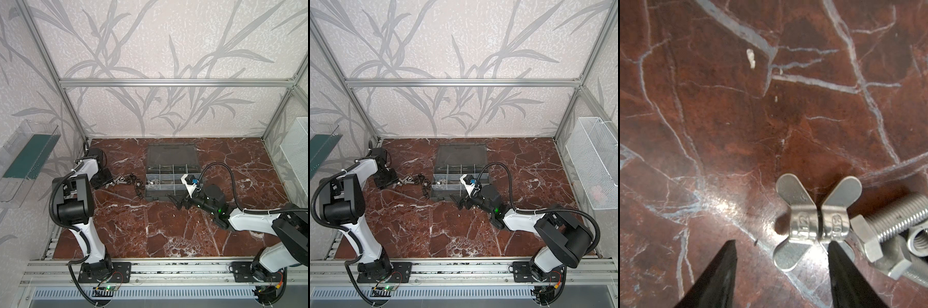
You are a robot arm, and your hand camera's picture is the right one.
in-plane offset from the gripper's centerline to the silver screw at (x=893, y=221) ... right by 7cm, then up by 1cm
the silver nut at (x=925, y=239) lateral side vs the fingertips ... right
